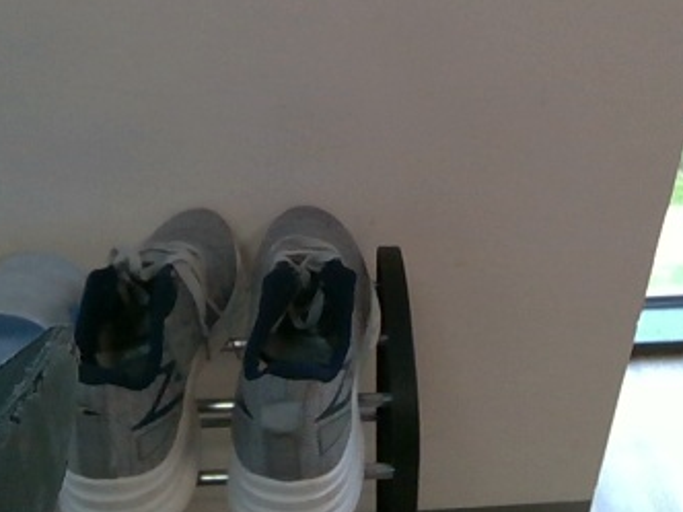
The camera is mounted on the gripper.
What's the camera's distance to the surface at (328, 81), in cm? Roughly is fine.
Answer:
60 cm.
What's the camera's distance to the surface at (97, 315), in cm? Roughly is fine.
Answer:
50 cm.
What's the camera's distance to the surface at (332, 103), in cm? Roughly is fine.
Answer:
61 cm.
